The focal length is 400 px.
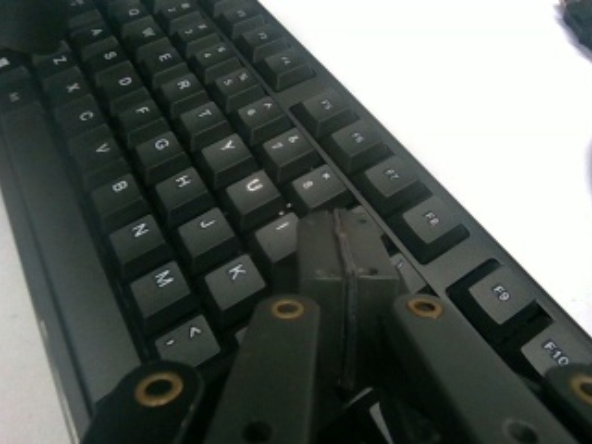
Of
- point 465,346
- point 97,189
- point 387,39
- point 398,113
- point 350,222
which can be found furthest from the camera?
point 387,39

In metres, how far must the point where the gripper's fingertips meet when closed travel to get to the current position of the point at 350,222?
0.019

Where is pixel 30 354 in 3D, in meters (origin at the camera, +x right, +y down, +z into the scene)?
(-0.083, 0.041, 0.125)

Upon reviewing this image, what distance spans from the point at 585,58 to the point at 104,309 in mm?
235

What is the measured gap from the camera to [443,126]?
0.563 ft

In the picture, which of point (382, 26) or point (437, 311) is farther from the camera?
point (382, 26)

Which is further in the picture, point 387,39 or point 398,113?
point 387,39

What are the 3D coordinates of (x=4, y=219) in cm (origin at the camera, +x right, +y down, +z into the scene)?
(-10.9, -0.1, 14.9)

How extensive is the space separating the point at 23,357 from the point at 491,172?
0.582 feet

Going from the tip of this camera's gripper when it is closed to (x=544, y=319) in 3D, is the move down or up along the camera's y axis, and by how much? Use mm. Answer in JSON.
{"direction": "down", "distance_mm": 20}

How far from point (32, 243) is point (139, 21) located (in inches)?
4.24

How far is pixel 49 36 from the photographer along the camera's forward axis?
122mm

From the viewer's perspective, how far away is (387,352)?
75 mm

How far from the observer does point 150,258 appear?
119mm

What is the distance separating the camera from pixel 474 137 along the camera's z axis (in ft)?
0.553

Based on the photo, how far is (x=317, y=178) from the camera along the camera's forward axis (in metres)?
0.130

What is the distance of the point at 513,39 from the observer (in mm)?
200

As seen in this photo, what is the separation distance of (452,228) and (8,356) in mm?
142

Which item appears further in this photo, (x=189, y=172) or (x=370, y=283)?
(x=189, y=172)

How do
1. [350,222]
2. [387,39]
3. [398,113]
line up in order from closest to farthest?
[350,222], [398,113], [387,39]

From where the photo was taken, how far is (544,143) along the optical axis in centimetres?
16.7

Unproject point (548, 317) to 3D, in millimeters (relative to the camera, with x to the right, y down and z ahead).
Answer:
(68, 26, 108)

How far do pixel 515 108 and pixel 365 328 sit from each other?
0.149 meters

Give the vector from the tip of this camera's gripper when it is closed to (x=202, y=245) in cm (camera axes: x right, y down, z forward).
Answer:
(-3.7, 0.1, 0.8)

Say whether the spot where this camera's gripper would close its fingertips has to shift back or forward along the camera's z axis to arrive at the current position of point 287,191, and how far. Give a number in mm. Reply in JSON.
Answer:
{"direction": "forward", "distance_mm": 19}

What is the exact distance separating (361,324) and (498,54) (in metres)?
0.178

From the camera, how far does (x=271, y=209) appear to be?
0.126 metres
